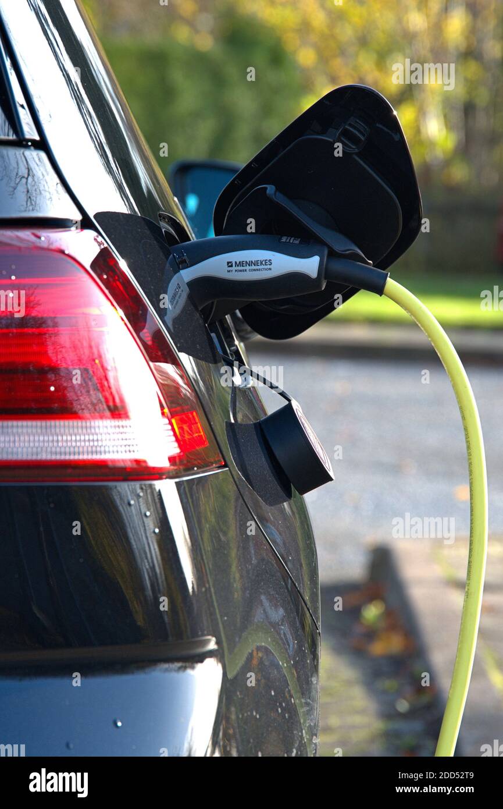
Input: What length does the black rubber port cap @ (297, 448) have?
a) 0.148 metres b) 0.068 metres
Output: b) 0.068 metres
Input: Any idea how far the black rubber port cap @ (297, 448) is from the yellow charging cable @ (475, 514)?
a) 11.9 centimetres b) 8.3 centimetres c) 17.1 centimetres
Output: c) 17.1 centimetres
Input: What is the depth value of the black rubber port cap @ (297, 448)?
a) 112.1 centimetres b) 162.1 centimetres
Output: a) 112.1 centimetres
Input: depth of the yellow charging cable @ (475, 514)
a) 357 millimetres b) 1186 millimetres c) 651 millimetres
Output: b) 1186 millimetres
